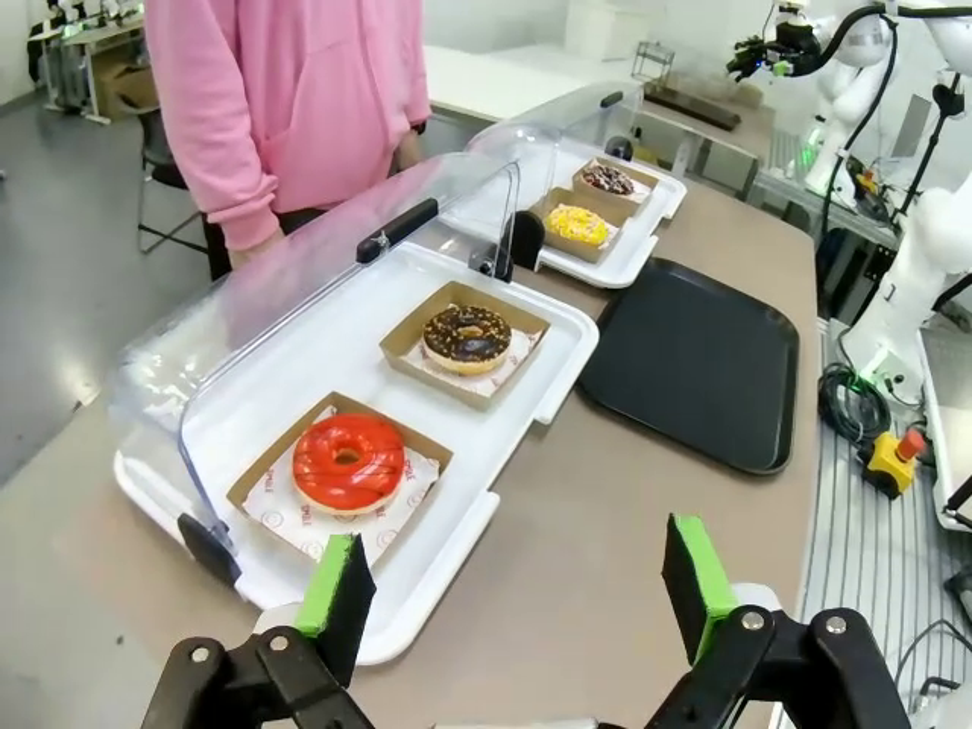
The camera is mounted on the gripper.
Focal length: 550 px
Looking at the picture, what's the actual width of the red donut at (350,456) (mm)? Measured across, the red donut at (350,456) comes to 89 mm.
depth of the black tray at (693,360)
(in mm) In this image, the depth of the black tray at (693,360) is roughly 632 mm.
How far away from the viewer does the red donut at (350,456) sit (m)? The range from the camera to the red donut at (350,456) is 0.444 m.
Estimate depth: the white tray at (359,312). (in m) Seen from the camera, the white tray at (359,312) lies at a depth of 0.608 m.
